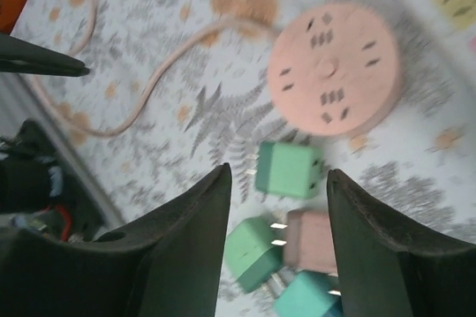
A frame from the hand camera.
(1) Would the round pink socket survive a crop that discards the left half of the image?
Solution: Yes.
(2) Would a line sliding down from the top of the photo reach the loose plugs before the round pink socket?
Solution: No.
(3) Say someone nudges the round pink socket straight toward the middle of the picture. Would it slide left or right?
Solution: Left.
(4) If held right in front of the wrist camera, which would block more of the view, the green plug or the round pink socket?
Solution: The round pink socket.
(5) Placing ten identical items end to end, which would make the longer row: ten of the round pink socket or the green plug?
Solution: The round pink socket.
